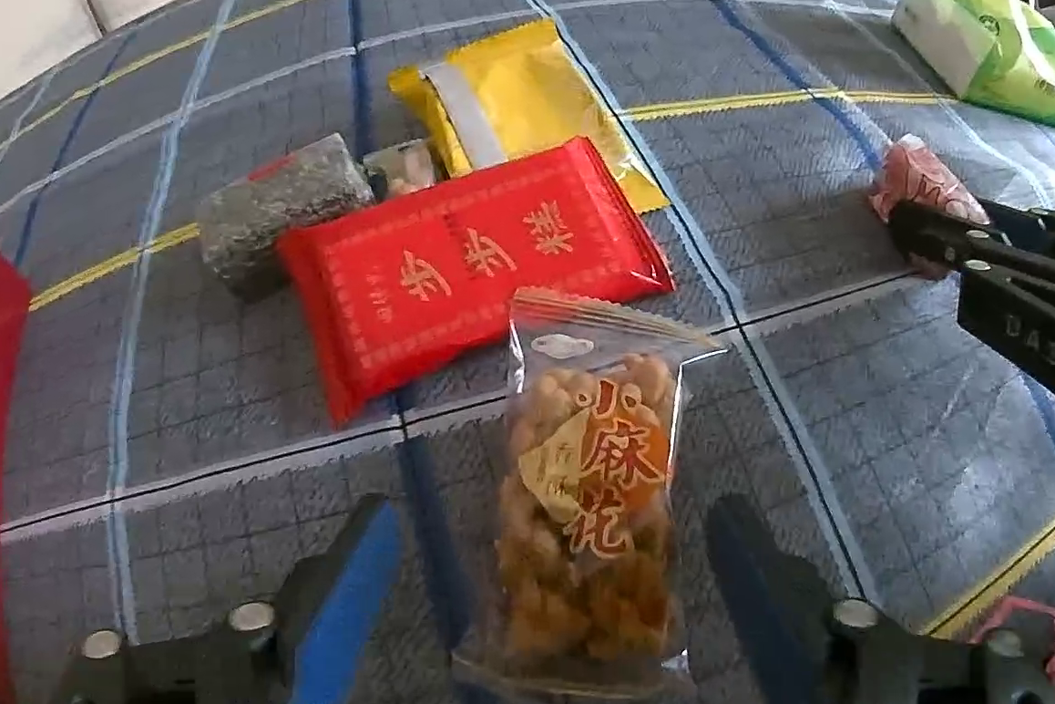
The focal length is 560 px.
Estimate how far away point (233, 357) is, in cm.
15.8
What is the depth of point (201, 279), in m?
0.175
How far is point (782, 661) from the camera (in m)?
0.070
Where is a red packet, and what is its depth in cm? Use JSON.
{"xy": [469, 274], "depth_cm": 15.4}
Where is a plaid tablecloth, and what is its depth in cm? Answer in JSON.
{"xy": [879, 393], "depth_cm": 15.4}
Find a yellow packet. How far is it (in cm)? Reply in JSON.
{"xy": [524, 101], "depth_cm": 18.7}
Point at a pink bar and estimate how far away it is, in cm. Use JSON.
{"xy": [916, 174], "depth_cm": 16.7}
